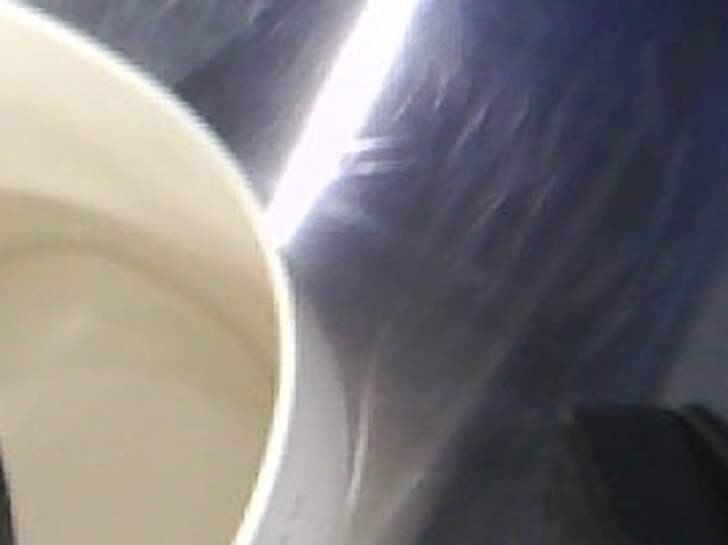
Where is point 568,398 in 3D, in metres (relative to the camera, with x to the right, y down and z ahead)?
(0.042, 0.026, 0.286)

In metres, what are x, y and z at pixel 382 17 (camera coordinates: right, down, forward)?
(0.004, -0.060, 0.309)

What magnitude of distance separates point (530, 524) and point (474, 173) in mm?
76

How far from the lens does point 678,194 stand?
0.294 metres

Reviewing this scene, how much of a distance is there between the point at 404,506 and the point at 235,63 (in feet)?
0.355

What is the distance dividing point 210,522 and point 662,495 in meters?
0.195

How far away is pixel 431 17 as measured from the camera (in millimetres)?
308

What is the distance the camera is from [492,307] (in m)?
0.292

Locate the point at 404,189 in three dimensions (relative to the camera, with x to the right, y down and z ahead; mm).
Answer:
(9, -19, 299)

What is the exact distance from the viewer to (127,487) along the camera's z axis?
290mm

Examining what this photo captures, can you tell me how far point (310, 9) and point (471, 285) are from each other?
77 mm

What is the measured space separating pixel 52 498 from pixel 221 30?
0.375 ft

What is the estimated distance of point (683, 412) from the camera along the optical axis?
113 millimetres

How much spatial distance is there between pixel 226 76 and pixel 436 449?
9.8cm

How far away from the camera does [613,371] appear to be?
0.287 meters

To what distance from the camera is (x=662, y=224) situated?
0.961ft

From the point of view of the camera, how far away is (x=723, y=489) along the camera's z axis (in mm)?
103

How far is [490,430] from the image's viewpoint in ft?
0.938
